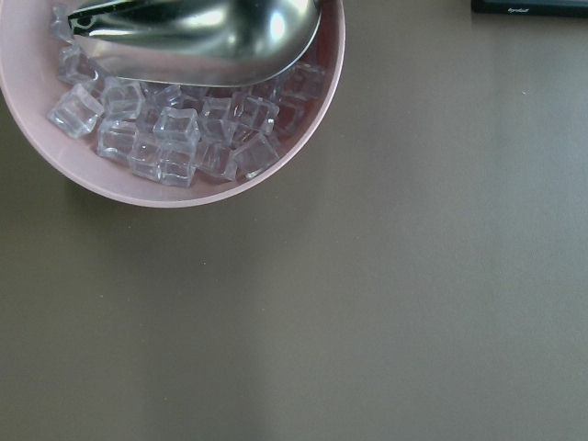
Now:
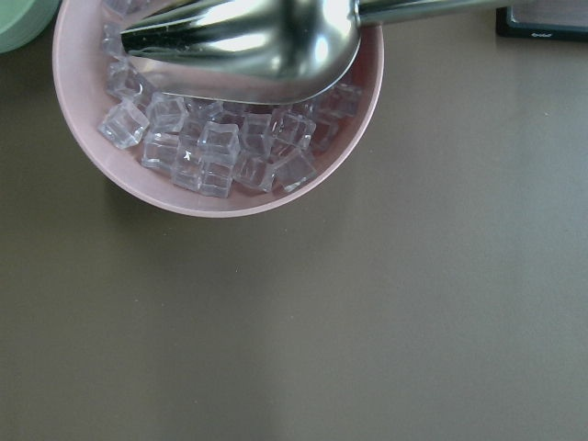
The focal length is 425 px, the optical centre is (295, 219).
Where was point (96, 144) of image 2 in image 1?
[45, 133]
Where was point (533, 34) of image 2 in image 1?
[509, 9]
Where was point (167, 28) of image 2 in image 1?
[115, 7]
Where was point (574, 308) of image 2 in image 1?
[555, 293]
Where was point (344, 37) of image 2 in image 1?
[301, 12]
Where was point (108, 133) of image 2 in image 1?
[59, 122]
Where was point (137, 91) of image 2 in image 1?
[92, 77]
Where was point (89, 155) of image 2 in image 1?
[35, 144]
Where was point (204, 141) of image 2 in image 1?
[162, 128]
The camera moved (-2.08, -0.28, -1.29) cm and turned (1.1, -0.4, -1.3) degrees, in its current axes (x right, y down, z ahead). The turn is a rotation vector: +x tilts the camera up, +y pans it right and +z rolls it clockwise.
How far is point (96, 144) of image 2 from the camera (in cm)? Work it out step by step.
Match in image 1: (45, 133)
Lens distortion: small
With the camera's turn undone = (45, 133) rotated by (-1.1, 0.4, 1.3) degrees = (52, 136)
Disparity in x = 52 - 96 = -44 px
Pixels from centre = 52 - 295 = -243 px
Depth = (focal length * move right - pixels from centre * move ahead) / disparity = (425 * (-2.08) - (-243) * (-1.29)) / (-44) = (-884 - 313.47) / (-44) = -1197.47 / (-44) = 27.2 cm
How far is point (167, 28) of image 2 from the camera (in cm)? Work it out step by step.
Match in image 1: (115, 7)
Lens distortion: small
With the camera's turn undone = (115, 7) rotated by (-1.1, 0.4, 1.3) degrees = (125, 14)
Disparity in x = 125 - 167 = -42 px
Pixels from centre = 125 - 295 = -170 px
Depth = (focal length * move right - pixels from centre * move ahead) / disparity = (425 * (-2.08) - (-170) * (-1.29)) / (-42) = (-884 - 219.3) / (-42) = -1103.3 / (-42) = 26.3 cm
